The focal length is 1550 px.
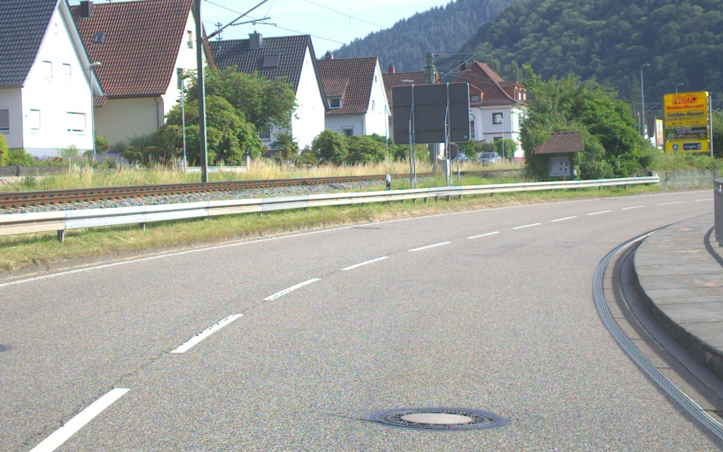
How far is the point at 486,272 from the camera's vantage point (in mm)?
23994

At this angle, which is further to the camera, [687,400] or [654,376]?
[654,376]

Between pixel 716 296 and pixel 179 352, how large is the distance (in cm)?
727

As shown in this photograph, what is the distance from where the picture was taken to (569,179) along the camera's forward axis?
6721cm

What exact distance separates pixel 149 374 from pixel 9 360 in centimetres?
136

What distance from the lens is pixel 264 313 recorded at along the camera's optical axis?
16585 millimetres

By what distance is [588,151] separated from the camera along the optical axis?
236 feet

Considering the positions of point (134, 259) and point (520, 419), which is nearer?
point (520, 419)

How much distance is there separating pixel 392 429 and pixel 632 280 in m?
14.1

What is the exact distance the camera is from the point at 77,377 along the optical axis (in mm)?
11362

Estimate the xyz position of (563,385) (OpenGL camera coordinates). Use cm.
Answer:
(148, -116, -1138)

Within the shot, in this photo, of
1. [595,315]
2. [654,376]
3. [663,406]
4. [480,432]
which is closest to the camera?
[480,432]

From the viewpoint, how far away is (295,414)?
980 cm

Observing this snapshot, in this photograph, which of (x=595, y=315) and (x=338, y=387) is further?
(x=595, y=315)

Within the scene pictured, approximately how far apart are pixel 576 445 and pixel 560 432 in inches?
19.2

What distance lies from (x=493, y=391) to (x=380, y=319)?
5.34 m

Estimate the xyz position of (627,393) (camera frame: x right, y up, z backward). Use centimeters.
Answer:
(191, -119, -1117)

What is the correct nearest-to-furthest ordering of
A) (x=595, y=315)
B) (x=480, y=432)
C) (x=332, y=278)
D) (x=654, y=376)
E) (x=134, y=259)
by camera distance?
(x=480, y=432), (x=654, y=376), (x=595, y=315), (x=332, y=278), (x=134, y=259)

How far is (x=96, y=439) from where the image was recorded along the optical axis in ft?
28.8

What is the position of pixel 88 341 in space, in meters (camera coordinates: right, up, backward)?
(-2.40, -1.00, -13.60)

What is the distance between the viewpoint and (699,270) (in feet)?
72.2

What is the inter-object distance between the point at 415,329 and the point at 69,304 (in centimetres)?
415

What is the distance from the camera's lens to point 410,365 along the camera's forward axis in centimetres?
1245
